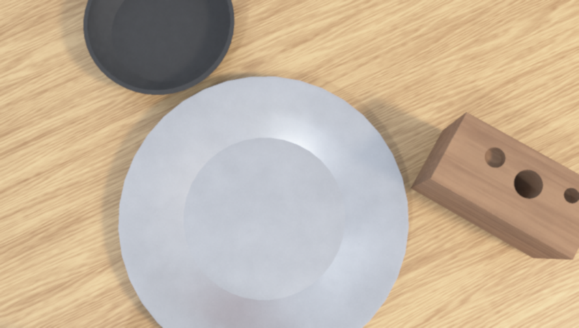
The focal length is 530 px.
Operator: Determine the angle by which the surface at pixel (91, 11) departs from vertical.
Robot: 18°.
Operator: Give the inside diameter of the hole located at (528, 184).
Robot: 1in.
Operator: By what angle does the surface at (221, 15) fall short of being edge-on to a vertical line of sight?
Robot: 46°.
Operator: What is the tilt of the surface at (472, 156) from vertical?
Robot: 90°.
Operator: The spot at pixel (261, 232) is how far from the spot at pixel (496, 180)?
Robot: 8in.
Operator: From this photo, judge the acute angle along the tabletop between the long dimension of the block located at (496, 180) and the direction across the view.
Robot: 30°.
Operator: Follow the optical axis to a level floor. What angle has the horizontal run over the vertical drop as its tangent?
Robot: 9°.
